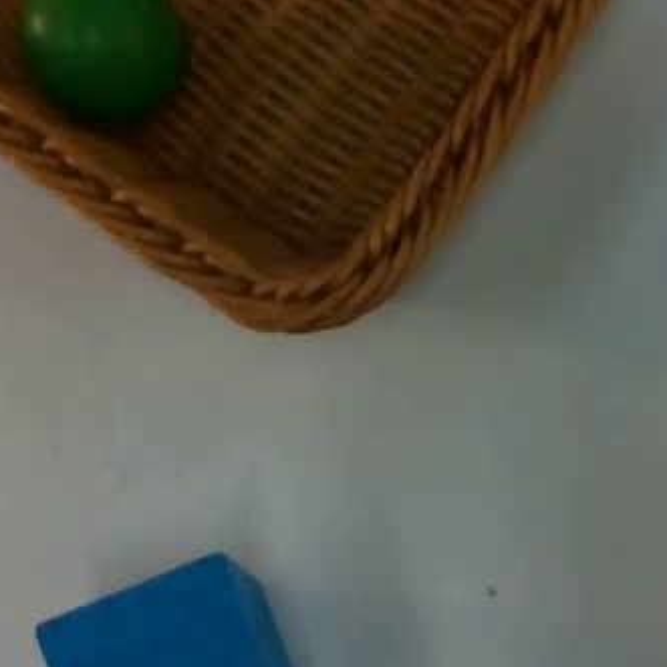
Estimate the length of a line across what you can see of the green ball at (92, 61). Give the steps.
Real size ~ 4.4 cm
Edge pixels: (25, 61), (184, 61)
Size in the image = 184 - 25 = 159 px
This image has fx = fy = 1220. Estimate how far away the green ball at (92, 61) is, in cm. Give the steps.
Depth = focal length * real size / size in the image = 1220 * 4.4 / 159 = 33.8 cm
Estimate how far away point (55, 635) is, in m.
0.305
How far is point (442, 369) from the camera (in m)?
0.363
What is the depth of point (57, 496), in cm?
36.3
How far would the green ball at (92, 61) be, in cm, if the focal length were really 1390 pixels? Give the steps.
Depth = focal length * real size / size in the image = 1390 * 4.4 / 159 = 38.5 cm
